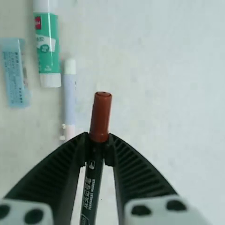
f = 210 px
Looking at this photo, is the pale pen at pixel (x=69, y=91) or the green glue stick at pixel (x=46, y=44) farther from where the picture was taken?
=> The pale pen, it's more distant.
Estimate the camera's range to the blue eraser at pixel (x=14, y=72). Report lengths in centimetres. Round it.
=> The camera is 22 centimetres from the blue eraser at pixel (x=14, y=72).
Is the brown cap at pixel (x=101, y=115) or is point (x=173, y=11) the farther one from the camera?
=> Point (x=173, y=11) is further away.
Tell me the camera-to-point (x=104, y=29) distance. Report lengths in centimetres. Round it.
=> That's 23 centimetres.
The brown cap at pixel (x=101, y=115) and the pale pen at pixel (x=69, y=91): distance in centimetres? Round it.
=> Best guess: 12 centimetres.
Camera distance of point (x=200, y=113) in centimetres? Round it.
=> 28 centimetres from the camera.
